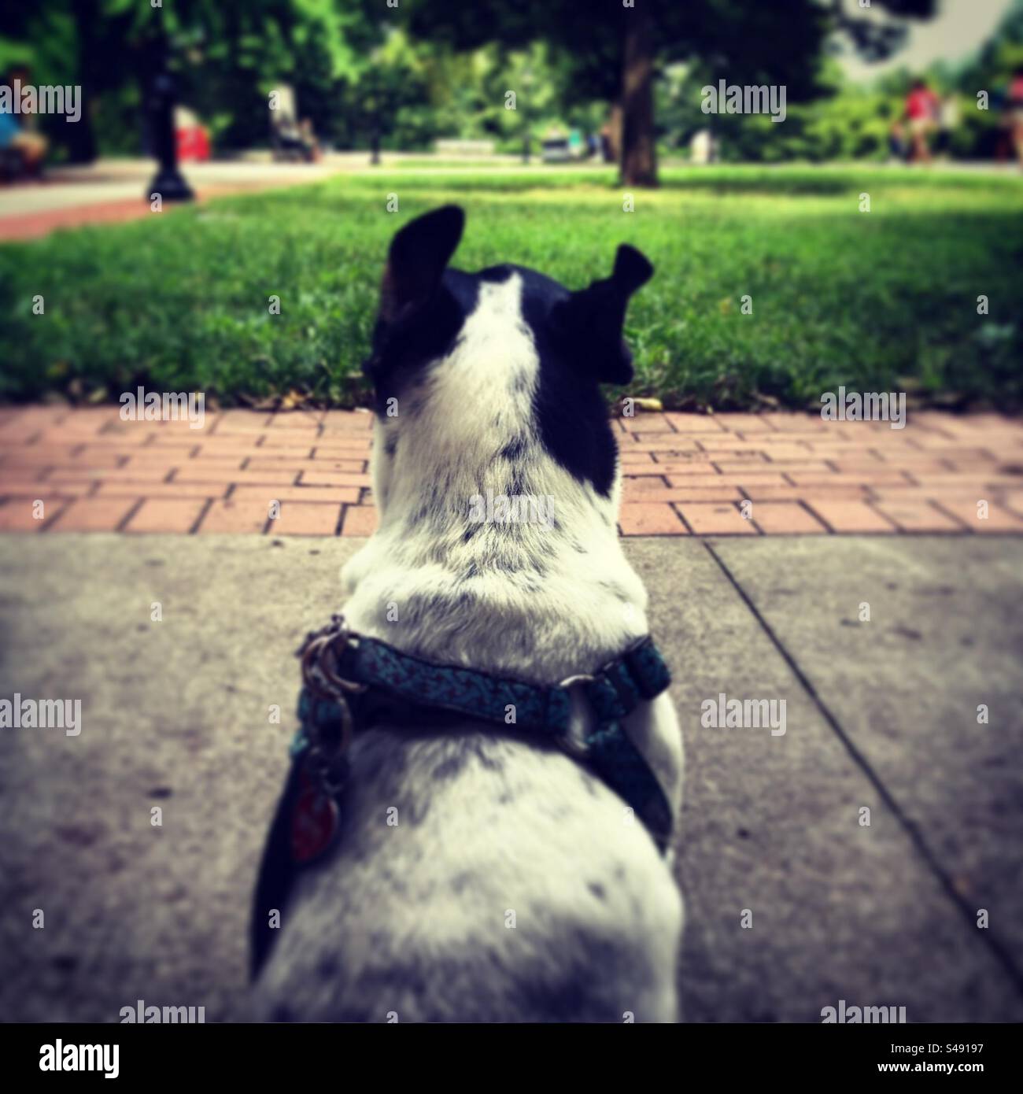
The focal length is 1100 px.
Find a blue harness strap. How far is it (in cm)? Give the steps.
Position in the image: (452, 692)
Opposite edges: (291, 765), (669, 683)
Size in pixels = √((669 − 291)² + (765 − 683)²) = 387 px
Actual size ≈ 15.1 cm
Distance from the camera = focal length × actual size / size in pixels = 1100 × 15.1 / 387 = 42.9 cm
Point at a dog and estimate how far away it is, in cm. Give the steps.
Position in the image: (499, 600)
Opposite edges: (461, 211), (477, 1021)
Size in pixels = √((477 − 461)² + (1021 − 211)²) = 810 px
Actual size ≈ 32.7 cm
Distance from the camera = focal length × actual size / size in pixels = 1100 × 32.7 / 810 = 44.4 cm
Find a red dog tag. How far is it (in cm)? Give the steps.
Position in the image: (313, 824)
Opposite edges: (305, 863), (319, 790)
Size in pixels = √((319 − 305)² + (863 − 790)²) = 74 px
Actual size ≈ 2.7 cm
Distance from the camera = focal length × actual size / size in pixels = 1100 × 2.7 / 74 = 40.1 cm
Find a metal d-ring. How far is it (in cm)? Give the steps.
Position in the image: (566, 740)
Opposite edges: (574, 758), (577, 673)
Size in pixels = √((577 − 574)² + (758 − 673)²) = 85 px
Actual size ≈ 3.4 cm
Distance from the camera = focal length × actual size / size in pixels = 1100 × 3.4 / 85 = 44.0 cm
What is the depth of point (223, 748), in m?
0.52
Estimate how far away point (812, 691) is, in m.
0.56
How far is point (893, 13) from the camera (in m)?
0.46
